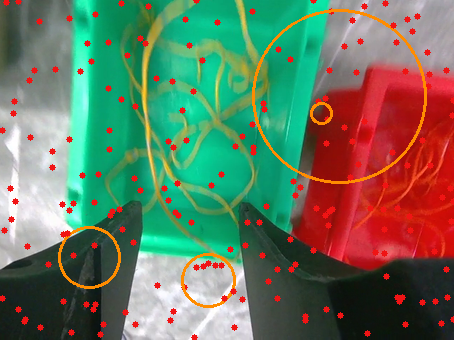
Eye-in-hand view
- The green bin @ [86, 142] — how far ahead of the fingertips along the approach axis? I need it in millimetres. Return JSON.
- {"estimate_mm": 31}
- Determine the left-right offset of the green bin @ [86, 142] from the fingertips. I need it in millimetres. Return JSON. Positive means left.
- {"left_mm": 54}
